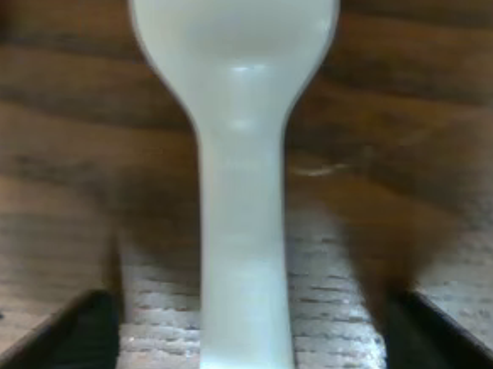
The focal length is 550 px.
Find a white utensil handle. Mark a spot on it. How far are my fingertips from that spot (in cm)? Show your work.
Where the fingertips would meet: at (239, 320), depth ≈ 9.5 cm
White utensil handle: at (246, 351), depth ≈ 9.3 cm
Forward = object depth - fingertip depth = 9.3 - 9.5 = -0.2 cm
Right of the fingertips ≈ 0.1 cm
Down from the fingertips ≈ 0.4 cm
Total distance = √(forward² + right² + down²) = √((-0.2)² + 0.1² + 0.4²) = 0.5 cm
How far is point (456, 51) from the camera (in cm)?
8.0
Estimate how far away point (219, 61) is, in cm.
7.4
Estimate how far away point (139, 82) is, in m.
0.084
